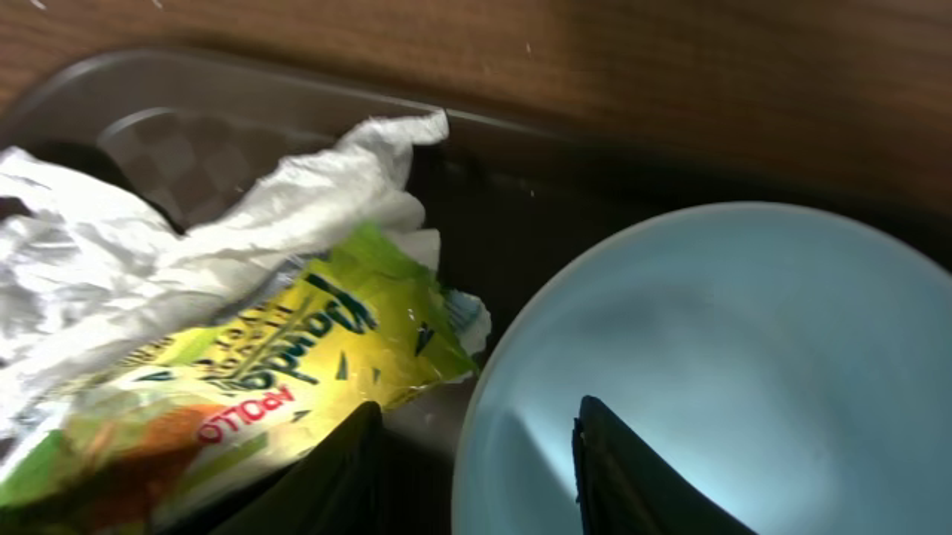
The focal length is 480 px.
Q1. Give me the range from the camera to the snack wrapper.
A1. Approximately 0.110 m

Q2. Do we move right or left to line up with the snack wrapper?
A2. Left

